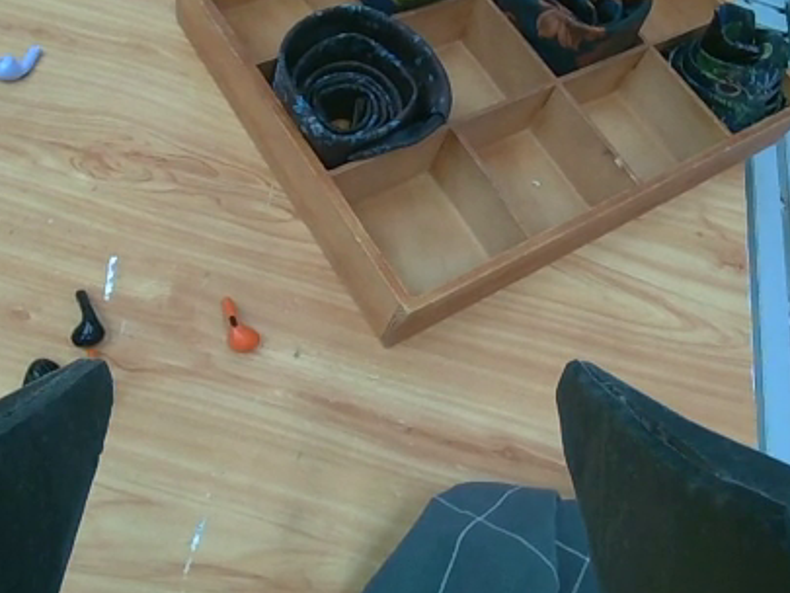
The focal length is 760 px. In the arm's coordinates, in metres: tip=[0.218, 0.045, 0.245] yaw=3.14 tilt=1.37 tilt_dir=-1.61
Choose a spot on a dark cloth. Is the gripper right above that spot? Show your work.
Dark cloth: at (562, 2)
Where the gripper would land: (252, 560)
Gap right in the picture ≈ 0.175 m
Gap up in the picture ≈ 0.349 m
Picture right, in the arm's axes = (cos(yaw), sin(yaw)) = (cos(3.14), sin(3.14)) = (-1.000, 0.002)
Picture up, in the arm's axes = (-sin(yaw), cos(yaw)) = (-0.002, -1.000)
Move = gap right * picture right + gap up * picture up = 0.175 * (-1.000, 0.002) + 0.349 * (-0.002, -1.000) = (-0.176, -0.349) m
New position = tip + move = (0.218, 0.045) + (-0.176, -0.349) = (0.042, -0.304) m
Length of the move = sqrt((-0.176)^2 + (-0.349)^2) = 0.391 m
Lined up (within 0.02 m)? 0.391 >= 0.02, so no
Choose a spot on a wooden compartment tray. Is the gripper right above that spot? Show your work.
Wooden compartment tray: at (541, 160)
Where the gripper would land: (252, 560)
Gap right in the picture ≈ 0.168 m
Gap up in the picture ≈ 0.251 m
Picture right, in the arm's axes = (cos(yaw), sin(yaw)) = (cos(3.14), sin(3.14)) = (-1.000, 0.002)
Picture up, in the arm's axes = (-sin(yaw), cos(yaw)) = (-0.002, -1.000)
Move = gap right * picture right + gap up * picture up = 0.168 * (-1.000, 0.002) + 0.251 * (-0.002, -1.000) = (-0.169, -0.251) m
New position = tip + move = (0.218, 0.045) + (-0.169, -0.251) = (0.049, -0.206) m
Length of the move = sqrt((-0.169)^2 + (-0.251)^2) = 0.303 m
Lined up (within 0.02 m)? 0.303 >= 0.02, so no
